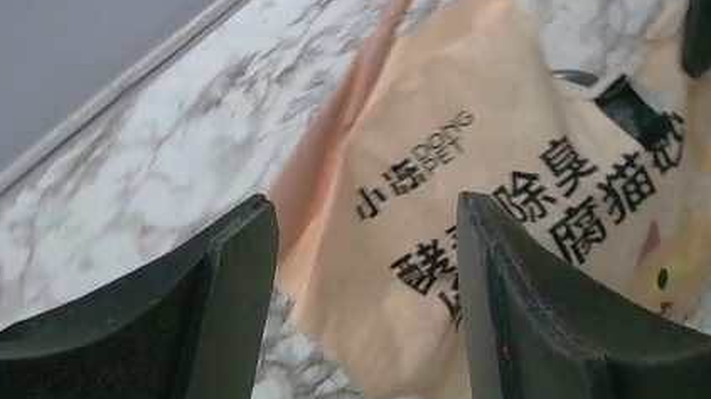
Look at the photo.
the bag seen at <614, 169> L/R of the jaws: right
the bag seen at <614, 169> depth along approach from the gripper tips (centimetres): 9.0
